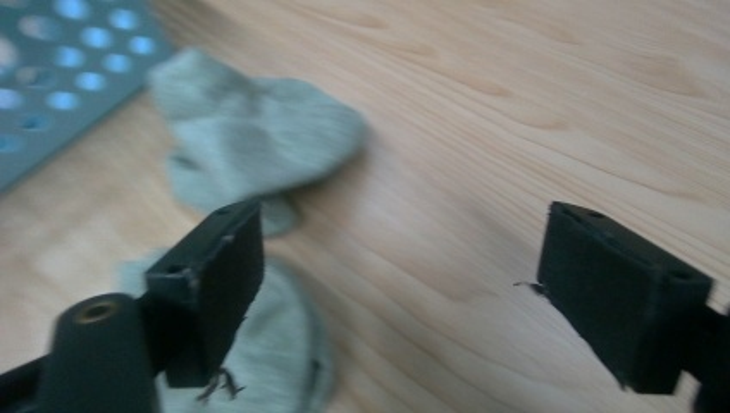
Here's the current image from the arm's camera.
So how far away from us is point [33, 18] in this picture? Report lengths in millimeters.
144 millimeters.
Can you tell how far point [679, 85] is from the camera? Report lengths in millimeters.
198 millimeters.
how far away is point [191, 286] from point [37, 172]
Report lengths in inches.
7.0 inches.
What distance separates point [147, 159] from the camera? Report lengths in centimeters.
18.5 centimeters.
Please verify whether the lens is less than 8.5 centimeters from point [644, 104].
Nope.
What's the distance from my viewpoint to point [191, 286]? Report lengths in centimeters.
6.5 centimeters.
